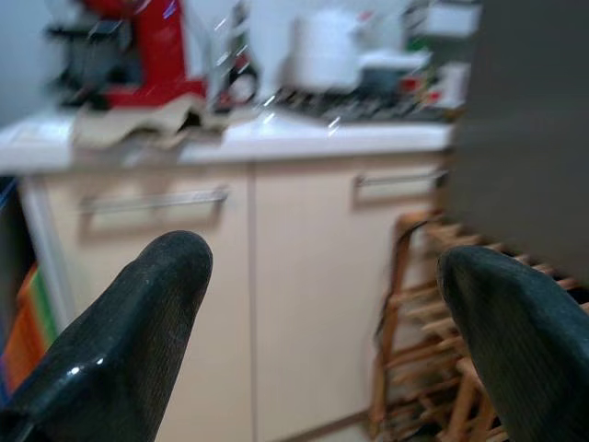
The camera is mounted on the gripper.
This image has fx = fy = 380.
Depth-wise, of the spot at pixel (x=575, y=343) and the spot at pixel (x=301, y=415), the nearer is the spot at pixel (x=575, y=343).
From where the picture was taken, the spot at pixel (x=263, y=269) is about 68.8 cm away.
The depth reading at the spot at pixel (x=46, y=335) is 56.2 cm.
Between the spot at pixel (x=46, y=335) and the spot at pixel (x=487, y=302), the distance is 66.1 cm.
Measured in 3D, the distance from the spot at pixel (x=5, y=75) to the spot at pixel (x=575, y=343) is 117.3 cm.
